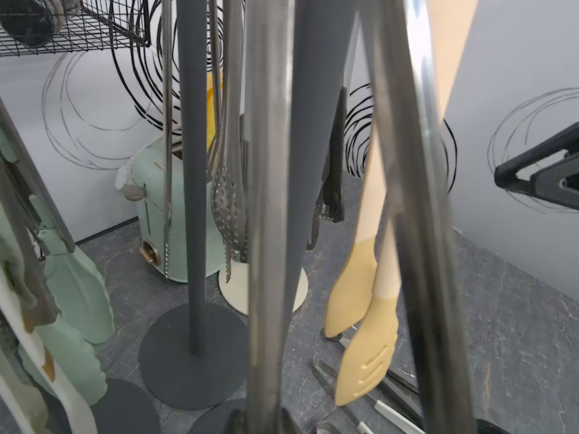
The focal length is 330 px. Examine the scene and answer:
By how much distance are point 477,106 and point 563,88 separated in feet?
0.383

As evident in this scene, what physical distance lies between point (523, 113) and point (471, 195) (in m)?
0.159

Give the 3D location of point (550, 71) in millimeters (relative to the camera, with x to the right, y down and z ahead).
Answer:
(397, -209, 568)

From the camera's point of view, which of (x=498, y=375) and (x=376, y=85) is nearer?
(x=376, y=85)

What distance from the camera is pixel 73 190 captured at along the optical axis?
0.510 meters

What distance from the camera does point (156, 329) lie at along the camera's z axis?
0.422 m

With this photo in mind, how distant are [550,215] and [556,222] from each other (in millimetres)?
15

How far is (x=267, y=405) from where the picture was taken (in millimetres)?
85

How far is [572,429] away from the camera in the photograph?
0.423 meters

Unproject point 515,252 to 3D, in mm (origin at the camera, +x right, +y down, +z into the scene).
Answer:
(429, 66, 686)

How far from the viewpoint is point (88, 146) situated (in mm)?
501

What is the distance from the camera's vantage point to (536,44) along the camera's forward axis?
22.30 inches

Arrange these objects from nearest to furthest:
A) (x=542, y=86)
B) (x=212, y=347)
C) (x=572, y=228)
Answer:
1. (x=212, y=347)
2. (x=542, y=86)
3. (x=572, y=228)

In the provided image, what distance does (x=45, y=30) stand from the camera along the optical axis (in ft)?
0.873

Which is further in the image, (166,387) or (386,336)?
(166,387)

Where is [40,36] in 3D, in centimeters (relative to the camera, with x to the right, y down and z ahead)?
(-20.9, -14.2, 26.6)

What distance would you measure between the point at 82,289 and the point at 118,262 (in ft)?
1.007

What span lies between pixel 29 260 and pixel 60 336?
4.5cm

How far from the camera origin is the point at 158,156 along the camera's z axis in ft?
1.411

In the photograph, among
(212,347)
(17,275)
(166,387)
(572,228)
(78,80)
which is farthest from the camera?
(572,228)

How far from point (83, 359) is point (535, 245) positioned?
2.442ft

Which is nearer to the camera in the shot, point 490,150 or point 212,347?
point 212,347

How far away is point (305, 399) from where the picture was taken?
39.0 centimetres
